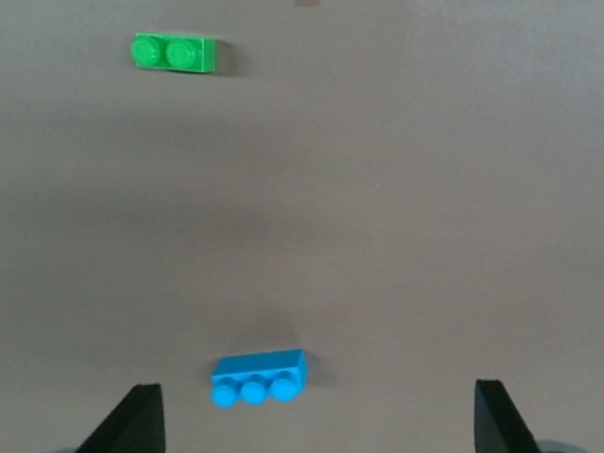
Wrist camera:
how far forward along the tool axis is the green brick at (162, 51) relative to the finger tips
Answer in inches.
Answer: Close to 13.0 inches.
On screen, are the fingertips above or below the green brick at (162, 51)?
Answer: The fingertips appear below the green brick at (162, 51) in the photo.
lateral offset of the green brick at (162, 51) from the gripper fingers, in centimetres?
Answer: Should be 16.6 centimetres to the left.
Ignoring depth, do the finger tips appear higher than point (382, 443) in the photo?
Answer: Yes.
